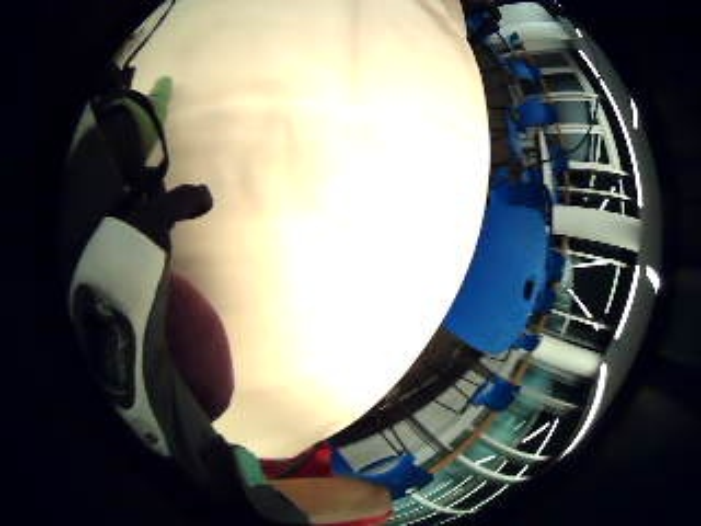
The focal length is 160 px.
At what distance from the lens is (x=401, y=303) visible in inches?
6.25

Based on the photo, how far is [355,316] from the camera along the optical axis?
0.137 m

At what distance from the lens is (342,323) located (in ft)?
0.432

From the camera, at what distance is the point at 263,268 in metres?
0.100

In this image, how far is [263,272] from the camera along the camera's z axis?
0.101m

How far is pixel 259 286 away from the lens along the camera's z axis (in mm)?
101
